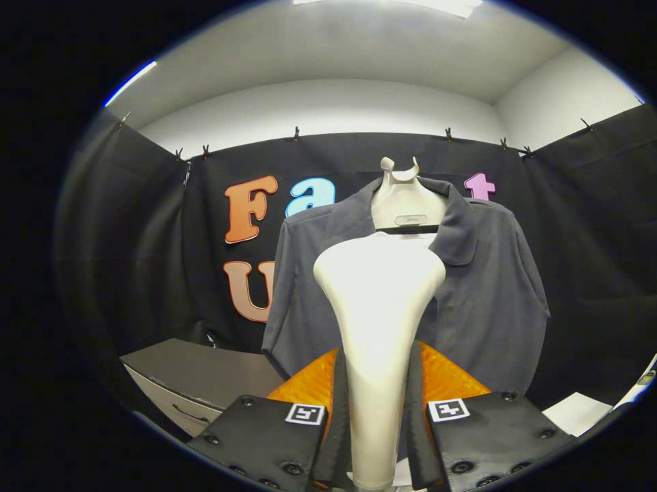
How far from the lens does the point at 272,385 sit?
1.270 feet

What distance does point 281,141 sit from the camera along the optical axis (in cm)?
107.2

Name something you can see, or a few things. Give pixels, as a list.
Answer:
- white ceiling (344, 61)

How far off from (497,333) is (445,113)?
79.62 inches

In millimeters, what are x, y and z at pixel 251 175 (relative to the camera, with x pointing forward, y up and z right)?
(1050, 408, -408)

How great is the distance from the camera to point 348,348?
12.1 cm

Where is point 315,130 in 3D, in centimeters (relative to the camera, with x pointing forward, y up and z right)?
(113.2, 75.4, -11.3)

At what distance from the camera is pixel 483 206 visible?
12.25 inches

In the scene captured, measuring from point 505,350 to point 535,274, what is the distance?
154 mm

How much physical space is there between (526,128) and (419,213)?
2.12 metres

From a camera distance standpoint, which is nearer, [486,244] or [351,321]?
[351,321]

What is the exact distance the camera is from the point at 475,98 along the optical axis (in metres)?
1.45

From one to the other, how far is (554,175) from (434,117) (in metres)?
1.11

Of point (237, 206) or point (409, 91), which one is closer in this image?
point (237, 206)

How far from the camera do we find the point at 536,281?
23.5cm

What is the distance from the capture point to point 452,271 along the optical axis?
0.931 feet

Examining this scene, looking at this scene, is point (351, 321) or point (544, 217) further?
point (544, 217)

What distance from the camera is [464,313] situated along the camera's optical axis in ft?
0.87
